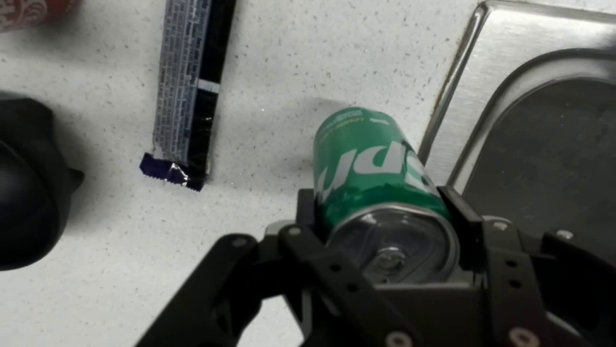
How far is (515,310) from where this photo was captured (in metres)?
0.079

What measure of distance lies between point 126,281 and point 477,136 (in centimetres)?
32.3

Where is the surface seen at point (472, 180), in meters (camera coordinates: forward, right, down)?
(0.266, 0.122, 0.005)

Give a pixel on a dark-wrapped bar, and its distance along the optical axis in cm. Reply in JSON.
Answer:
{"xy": [188, 81], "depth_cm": 21.4}

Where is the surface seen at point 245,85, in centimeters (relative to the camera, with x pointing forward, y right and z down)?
(23.5, -4.3, -5.9)

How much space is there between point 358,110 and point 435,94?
0.074 metres

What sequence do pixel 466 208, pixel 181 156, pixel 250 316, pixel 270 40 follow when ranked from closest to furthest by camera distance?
pixel 250 316 → pixel 466 208 → pixel 270 40 → pixel 181 156

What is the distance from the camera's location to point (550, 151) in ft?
0.833

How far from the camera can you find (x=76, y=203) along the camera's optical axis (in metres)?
0.284

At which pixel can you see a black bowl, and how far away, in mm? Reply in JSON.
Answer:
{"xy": [28, 193], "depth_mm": 236}

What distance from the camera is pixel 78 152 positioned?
26.2cm

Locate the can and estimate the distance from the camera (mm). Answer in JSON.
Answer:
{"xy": [370, 159], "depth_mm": 145}

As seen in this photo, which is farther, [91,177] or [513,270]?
[91,177]

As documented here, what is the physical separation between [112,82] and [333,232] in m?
0.196

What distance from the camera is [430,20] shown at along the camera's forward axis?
0.217m

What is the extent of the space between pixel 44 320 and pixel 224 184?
0.256 m

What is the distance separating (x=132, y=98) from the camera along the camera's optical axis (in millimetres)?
241

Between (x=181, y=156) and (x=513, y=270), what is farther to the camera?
(x=181, y=156)

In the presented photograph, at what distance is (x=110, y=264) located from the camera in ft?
1.038

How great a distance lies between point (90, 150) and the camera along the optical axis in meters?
0.261
